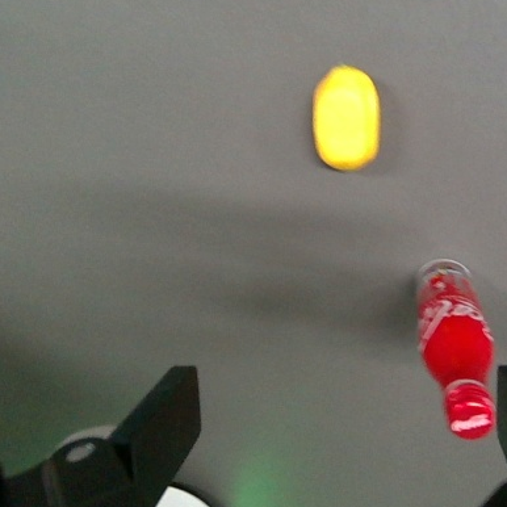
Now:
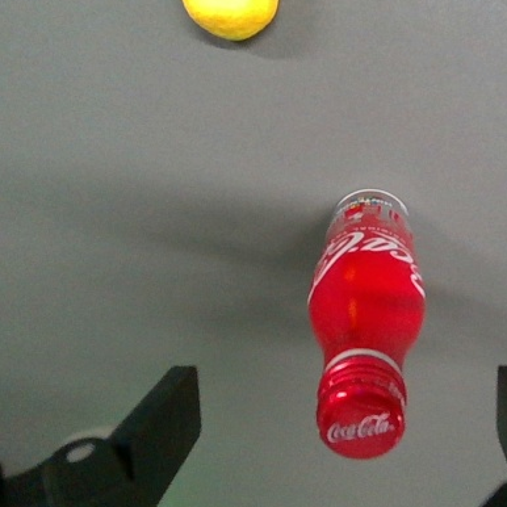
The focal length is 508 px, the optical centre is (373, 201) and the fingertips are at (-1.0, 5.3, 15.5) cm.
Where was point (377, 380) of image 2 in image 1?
[477, 396]
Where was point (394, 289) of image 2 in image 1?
[475, 339]
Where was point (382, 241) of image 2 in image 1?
[463, 306]
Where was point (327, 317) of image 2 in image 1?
[438, 359]
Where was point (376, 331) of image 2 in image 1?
[469, 367]
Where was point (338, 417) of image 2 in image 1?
[457, 416]
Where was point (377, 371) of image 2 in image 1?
[476, 391]
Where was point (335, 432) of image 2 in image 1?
[456, 425]
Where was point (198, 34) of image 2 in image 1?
[321, 163]
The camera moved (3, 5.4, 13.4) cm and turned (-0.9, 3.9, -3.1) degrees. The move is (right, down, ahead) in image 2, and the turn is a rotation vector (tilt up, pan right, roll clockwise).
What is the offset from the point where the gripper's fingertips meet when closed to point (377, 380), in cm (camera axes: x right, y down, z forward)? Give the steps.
Match in image 1: (477, 396)
Lens distortion: small
Corrected for the turn = (477, 396) rotated by (0.9, -3.9, 3.1) degrees = (431, 389)
Parallax in x = 431 - 377 = 54 px
Pixels from centre = 431 - 373 = 58 px
Depth = (focal length · move right - pixels from centre · move ahead) / parallax = (508 · 3 - 58 · 13.4) / 54 = (1524 - 777.2) / 54 = 746.8 / 54 = 13.8 cm
Right of the camera = (x - centre x) · depth / focal length = (377 - 373) · 13.8 / 508 = 0.1 cm
Down from the camera = (y - centre y) · depth / focal length = (380 - 201) · 13.8 / 508 = 4.9 cm
From the fingertips = (right, down, depth) - fingertips = (0.1, 4.9, 13.8) - (-1.0, 5.3, 15.5) = (1.1, -0.4, -1.7) cm
Would closing now pinch that exact spot? yes
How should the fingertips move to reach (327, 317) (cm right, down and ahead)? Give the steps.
Match in image 1: (438, 359)
Lens distortion: small
Corrected for the turn = (438, 359) rotated by (0.9, -3.9, 3.1) degrees = (395, 352)
Parallax in x = 395 - 327 = 68 px
Pixels from centre = 395 - 373 = 22 px
Depth = (focal length · move right - pixels from centre · move ahead) / parallax = (508 · 3 - 22 · 13.4) / 68 = (1524 - 294.8) / 68 = 1229.2 / 68 = 18.1 cm
Right of the camera = (x - centre x) · depth / focal length = (327 - 373) · 18.1 / 508 = -1.6 cm
Down from the camera = (y - centre y) · depth / focal length = (317 - 201) · 18.1 / 508 = 4.1 cm
From the fingertips = (right, down, depth) - fingertips = (-1.6, 4.1, 18.1) - (-1.0, 5.3, 15.5) = (-0.6, -1.2, 2.6) cm
Would closing now pinch that exact spot? no
